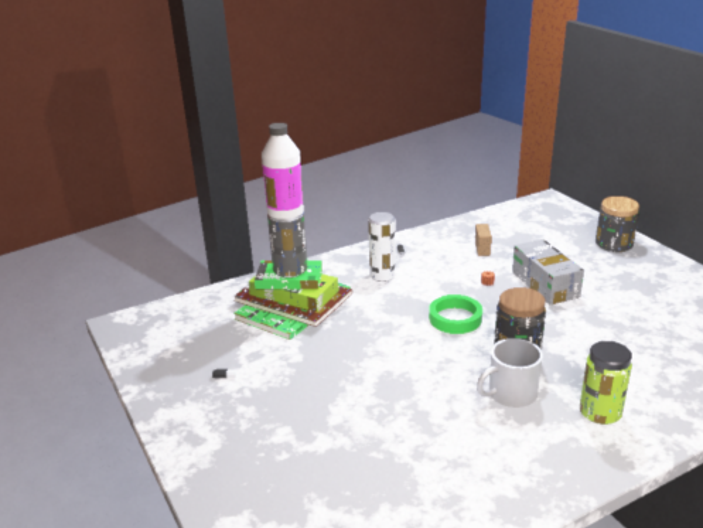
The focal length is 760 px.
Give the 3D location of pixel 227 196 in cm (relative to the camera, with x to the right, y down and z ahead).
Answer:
(-43.8, -23.9, 270.9)

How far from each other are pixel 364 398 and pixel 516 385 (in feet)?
0.800

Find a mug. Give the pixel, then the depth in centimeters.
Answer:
(512, 380), 115.8 centimeters

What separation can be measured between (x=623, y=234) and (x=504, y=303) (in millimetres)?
503

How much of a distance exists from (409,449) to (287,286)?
431 mm

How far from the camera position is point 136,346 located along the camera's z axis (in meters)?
1.369

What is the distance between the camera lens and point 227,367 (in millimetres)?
1304

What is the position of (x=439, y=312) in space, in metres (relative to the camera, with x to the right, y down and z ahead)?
(0.166, 0.091, 1.431)

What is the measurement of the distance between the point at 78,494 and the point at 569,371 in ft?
5.086

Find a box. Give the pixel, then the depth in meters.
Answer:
[548,271], 1.425 meters

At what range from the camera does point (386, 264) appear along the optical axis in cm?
151.4

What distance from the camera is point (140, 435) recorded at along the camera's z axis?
3.809ft

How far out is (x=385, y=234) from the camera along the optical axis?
1481mm

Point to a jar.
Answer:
(617, 224)

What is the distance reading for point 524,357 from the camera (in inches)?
48.08

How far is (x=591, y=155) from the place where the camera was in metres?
1.758

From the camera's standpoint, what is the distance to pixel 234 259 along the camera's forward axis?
2.831 metres

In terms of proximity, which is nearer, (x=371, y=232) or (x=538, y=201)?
(x=371, y=232)

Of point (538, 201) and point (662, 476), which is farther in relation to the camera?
point (538, 201)

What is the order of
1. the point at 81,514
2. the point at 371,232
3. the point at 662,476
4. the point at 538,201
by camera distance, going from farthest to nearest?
1. the point at 81,514
2. the point at 538,201
3. the point at 371,232
4. the point at 662,476
